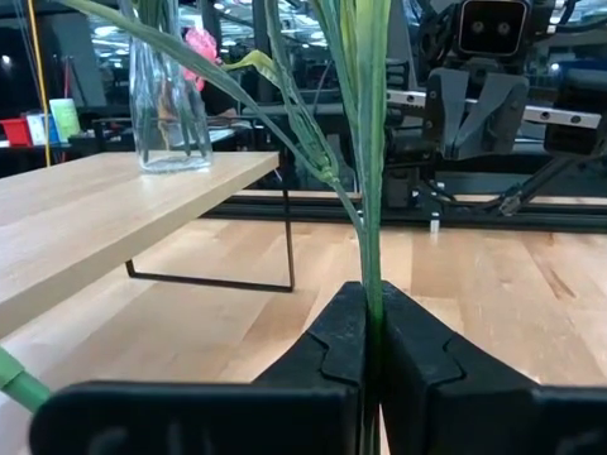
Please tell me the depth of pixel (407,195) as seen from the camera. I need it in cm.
59.5 centimeters
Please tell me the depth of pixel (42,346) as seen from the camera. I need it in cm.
36.1 centimeters
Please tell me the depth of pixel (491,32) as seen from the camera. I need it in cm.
29.7 centimeters
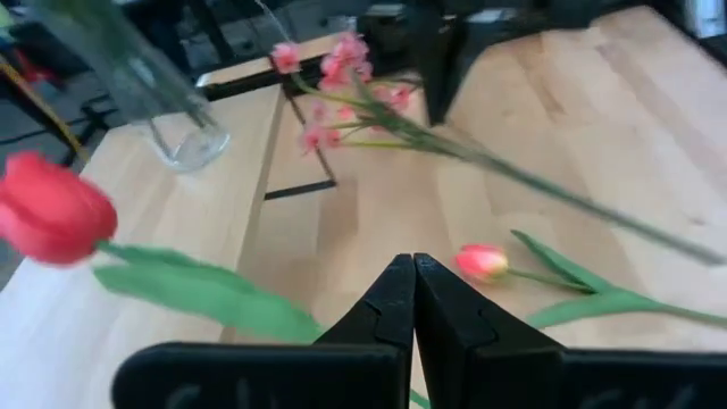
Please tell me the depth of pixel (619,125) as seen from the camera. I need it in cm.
39.3 centimeters
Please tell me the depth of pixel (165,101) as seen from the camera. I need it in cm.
26.2 centimeters
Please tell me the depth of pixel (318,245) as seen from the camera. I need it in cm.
40.2 centimeters
